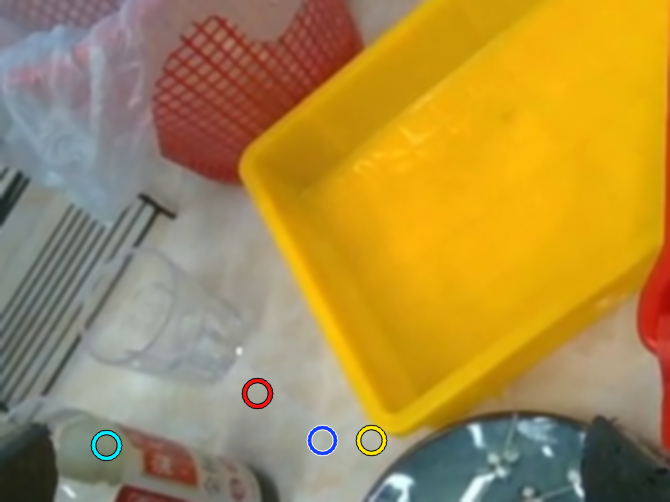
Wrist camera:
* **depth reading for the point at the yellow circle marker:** 55.6 centimetres
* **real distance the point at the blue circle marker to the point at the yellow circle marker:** 3.7 centimetres
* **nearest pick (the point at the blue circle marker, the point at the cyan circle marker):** the point at the cyan circle marker
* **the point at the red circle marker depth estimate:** 61.5 centimetres
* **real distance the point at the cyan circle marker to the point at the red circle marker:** 17.7 centimetres
